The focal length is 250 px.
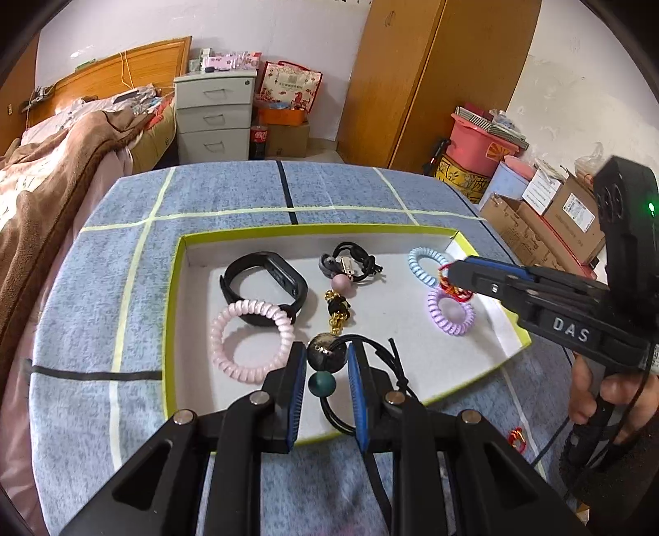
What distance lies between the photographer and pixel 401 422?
0.064m

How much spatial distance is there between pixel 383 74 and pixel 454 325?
1.281m

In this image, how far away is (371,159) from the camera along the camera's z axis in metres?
1.164

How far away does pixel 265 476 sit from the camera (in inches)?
4.33

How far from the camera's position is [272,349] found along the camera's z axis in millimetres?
161

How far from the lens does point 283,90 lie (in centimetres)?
114.8

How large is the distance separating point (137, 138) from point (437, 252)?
1.033 m

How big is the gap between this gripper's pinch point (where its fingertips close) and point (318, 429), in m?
0.053

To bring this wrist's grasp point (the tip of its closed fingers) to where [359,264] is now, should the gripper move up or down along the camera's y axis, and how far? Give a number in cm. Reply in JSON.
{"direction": "up", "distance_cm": 5.1}

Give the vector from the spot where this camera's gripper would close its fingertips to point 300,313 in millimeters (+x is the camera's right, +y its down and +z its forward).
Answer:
(-19, -13, 53)

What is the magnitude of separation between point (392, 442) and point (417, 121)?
1141mm

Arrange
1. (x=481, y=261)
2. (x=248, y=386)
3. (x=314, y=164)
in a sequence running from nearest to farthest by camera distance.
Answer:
1. (x=248, y=386)
2. (x=481, y=261)
3. (x=314, y=164)

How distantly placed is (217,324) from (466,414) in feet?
0.460

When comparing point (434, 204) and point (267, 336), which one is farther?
point (434, 204)

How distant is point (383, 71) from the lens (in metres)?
0.894

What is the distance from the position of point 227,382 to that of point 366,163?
131.3cm

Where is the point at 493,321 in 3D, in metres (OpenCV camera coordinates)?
(0.170, 0.039, 0.214)

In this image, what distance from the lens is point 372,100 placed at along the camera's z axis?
3.432ft

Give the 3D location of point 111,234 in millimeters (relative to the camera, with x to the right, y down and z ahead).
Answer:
(-226, -52, 192)

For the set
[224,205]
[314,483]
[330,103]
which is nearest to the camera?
[314,483]

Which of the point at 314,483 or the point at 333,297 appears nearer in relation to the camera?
the point at 314,483

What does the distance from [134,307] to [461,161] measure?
1162mm

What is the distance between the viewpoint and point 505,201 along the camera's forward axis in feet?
2.109

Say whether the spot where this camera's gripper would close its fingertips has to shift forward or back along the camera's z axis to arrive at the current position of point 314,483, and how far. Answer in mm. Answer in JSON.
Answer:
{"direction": "back", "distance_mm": 18}

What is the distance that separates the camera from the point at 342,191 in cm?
30.7

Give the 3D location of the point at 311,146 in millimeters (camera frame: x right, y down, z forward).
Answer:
(-98, -978, 1624)
